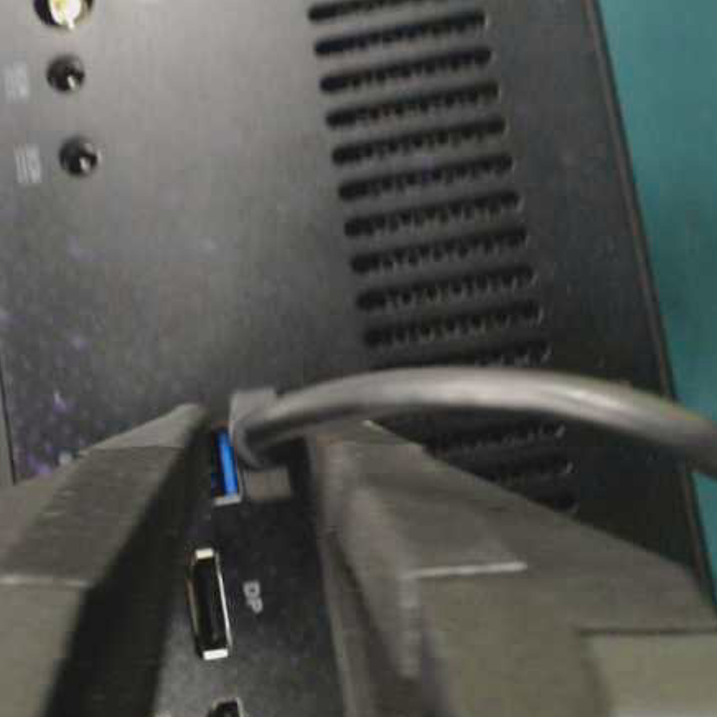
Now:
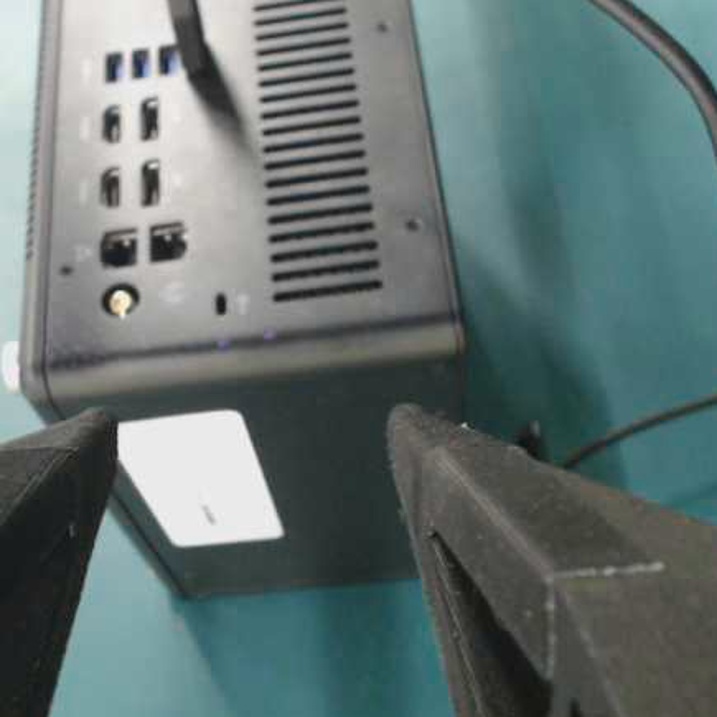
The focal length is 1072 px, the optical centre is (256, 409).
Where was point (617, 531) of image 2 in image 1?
on the gripper
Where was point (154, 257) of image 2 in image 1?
out of view
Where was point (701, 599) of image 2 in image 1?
on the gripper
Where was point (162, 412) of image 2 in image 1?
out of view
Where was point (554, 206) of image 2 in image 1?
[674, 212]
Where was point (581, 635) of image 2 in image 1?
on the gripper
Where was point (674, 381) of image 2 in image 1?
out of view
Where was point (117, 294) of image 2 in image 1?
out of view
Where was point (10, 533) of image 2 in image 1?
on the gripper
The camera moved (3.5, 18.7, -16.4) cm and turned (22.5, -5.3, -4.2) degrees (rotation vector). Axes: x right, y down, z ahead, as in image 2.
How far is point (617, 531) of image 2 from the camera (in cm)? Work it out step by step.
In image 1: it moves with the camera, so can't triangulate
Estimated depth ≈ 9.8 cm
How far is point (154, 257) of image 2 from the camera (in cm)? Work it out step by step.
In image 1: out of view, so can't triangulate
Estimated depth ≈ 30.3 cm
